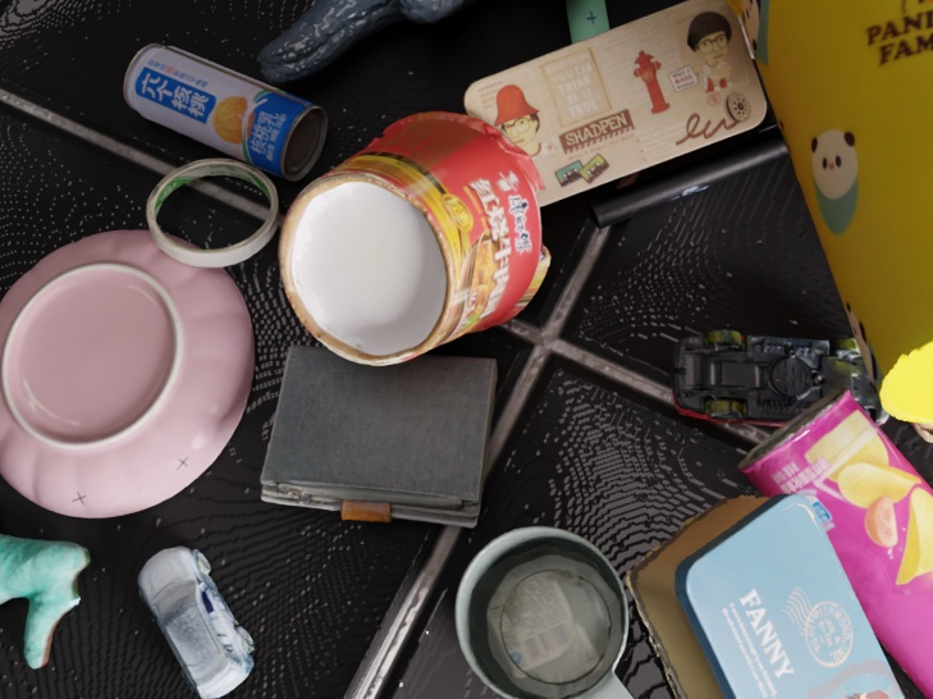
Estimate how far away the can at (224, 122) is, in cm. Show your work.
Opposite edges: (127, 66), (320, 151)
Actual size parallel to the image plane ≈ 14.2 cm
Size in pixels = √((320 − 127)² + (151 − 66)²) = 211 px
Focal length ≈ 1170 px
Depth = focal length × actual size / size in pixels = 1170 × 14.2 / 211 = 78.7 cm
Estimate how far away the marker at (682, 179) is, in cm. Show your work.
Opposite edges: (593, 218), (781, 139)
Actual size parallel to the image plane ≈ 12.7 cm
Size in pixels = √((781 − 593)² + (218 − 139)²) = 204 px
Depth = focal length × actual size / size in pixels = 1170 × 12.7 / 204 = 72.8 cm
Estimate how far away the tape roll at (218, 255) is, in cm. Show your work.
Opposite edges: (145, 213), (279, 213)
Actual size parallel to the image plane ≈ 8.8 cm
Size in pixels = 279 − 145 = 134 px
Depth = focal length × actual size / size in pixels = 1170 × 8.8 / 134 = 76.8 cm
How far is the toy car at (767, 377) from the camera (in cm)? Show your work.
Opposite edges: (673, 374), (875, 387)
Actual size parallel to the image plane ≈ 11.4 cm
Size in pixels = √((875 − 673)² + (387 − 374)²) = 202 px
Depth = focal length × actual size / size in pixels = 1170 × 11.4 / 202 = 66.0 cm
